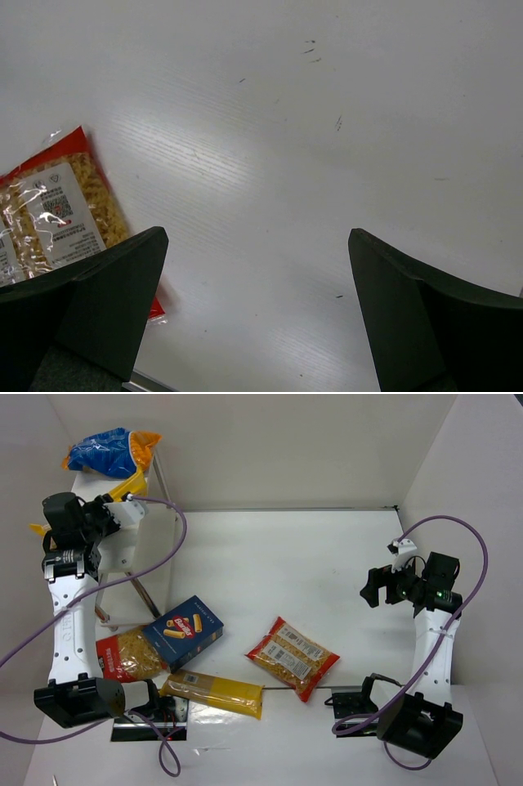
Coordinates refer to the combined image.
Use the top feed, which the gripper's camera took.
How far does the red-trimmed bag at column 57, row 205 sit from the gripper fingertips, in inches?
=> roughly 10.7 in
